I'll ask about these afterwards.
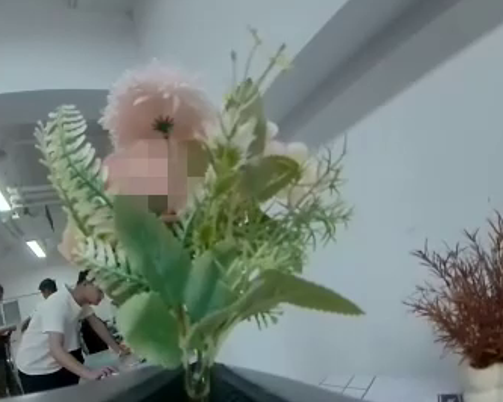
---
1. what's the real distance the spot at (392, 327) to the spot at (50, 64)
175.5 cm.
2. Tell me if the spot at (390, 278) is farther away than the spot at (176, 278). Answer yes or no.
Yes.
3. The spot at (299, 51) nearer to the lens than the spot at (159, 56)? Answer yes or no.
Yes.
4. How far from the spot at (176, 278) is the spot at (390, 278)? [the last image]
57.7 cm.
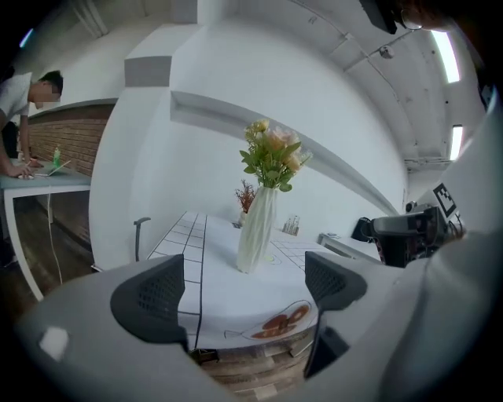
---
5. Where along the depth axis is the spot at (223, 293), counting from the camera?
18.1 cm.
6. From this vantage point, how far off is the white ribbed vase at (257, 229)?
25.0 cm.
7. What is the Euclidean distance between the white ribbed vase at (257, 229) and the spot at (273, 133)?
20.1 cm.
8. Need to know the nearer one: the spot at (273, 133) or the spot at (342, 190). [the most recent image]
The spot at (273, 133).
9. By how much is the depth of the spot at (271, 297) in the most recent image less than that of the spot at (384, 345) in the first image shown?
29.6 cm.
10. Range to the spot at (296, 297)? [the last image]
20.5 cm.
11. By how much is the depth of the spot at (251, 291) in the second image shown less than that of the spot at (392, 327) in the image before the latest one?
28.5 cm.
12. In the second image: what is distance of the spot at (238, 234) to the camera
52.0 cm.
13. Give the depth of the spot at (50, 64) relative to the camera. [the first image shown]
85.5 cm.
